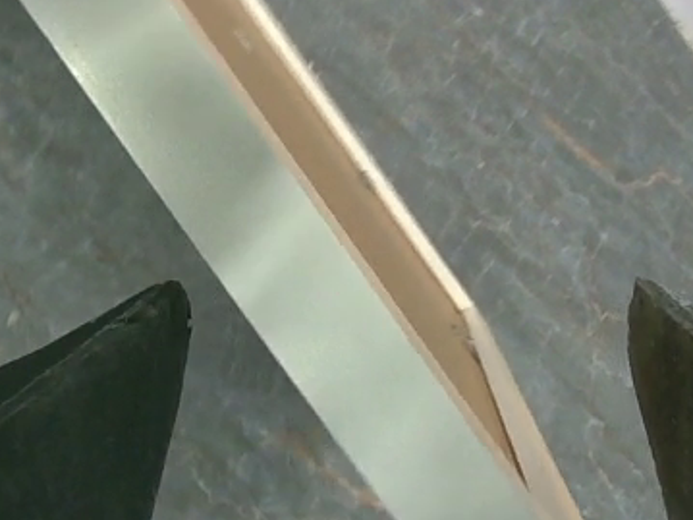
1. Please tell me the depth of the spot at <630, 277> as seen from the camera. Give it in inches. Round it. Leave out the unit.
21
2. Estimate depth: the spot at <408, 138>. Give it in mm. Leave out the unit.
495
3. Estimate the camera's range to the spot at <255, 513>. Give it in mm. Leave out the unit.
417
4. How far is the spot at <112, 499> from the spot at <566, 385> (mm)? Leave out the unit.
423
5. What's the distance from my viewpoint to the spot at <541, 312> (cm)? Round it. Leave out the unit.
51
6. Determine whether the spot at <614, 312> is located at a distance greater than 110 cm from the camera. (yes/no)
no
